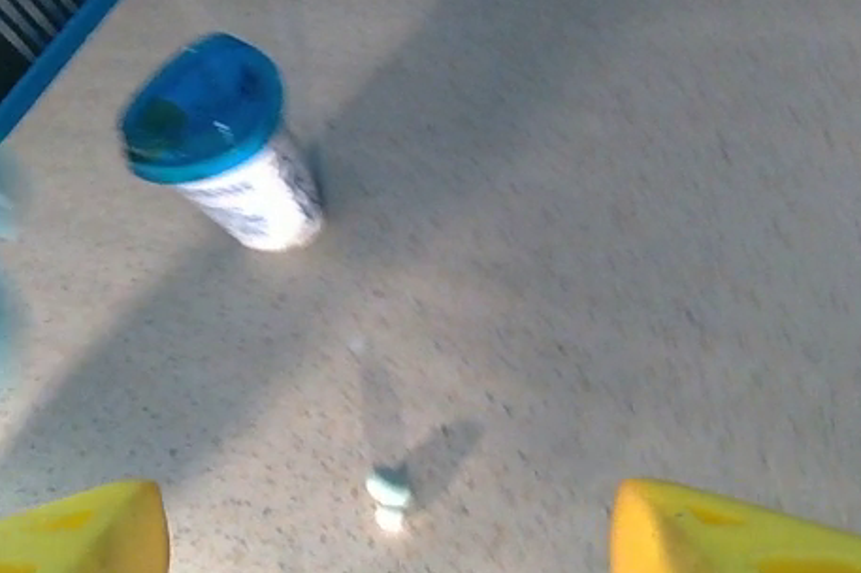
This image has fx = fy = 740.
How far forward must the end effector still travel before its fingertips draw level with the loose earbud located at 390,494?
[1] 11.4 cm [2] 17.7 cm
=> 2
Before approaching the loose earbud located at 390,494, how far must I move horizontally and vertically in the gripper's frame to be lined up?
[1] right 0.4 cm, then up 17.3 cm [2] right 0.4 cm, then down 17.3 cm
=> 2
